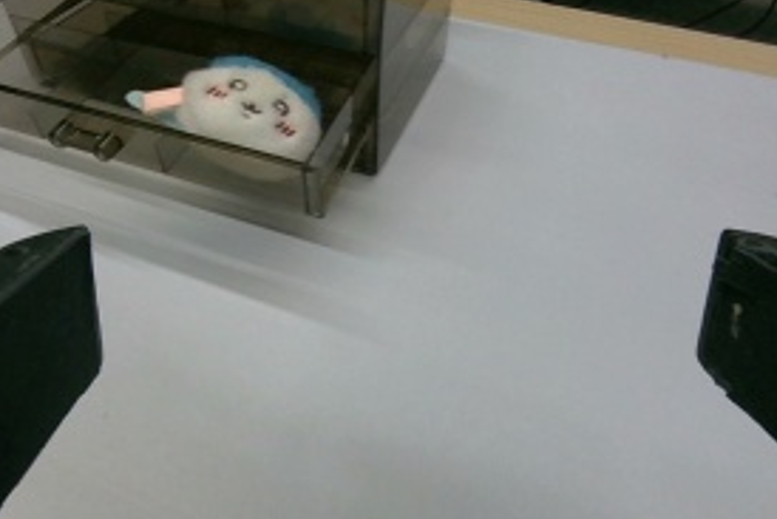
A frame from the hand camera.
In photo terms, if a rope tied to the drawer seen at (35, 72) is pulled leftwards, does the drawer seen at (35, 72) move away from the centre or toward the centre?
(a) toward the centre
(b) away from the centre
b
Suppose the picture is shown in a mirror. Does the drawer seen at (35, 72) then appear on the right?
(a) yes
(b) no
a
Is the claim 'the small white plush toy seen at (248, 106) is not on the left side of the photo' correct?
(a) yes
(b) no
b
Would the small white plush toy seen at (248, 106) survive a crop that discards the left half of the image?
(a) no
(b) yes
a
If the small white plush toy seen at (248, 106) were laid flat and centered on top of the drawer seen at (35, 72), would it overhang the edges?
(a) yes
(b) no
b
